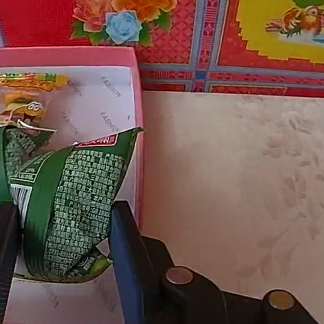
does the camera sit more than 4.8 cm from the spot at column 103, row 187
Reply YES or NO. YES
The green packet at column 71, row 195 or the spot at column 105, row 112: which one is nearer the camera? The green packet at column 71, row 195
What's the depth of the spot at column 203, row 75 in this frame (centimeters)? Approx. 24.2 cm
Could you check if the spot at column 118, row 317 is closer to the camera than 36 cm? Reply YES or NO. YES
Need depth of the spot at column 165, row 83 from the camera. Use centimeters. Approx. 24.6 cm
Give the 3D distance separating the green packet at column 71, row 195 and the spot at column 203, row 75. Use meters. Approx. 0.161 m
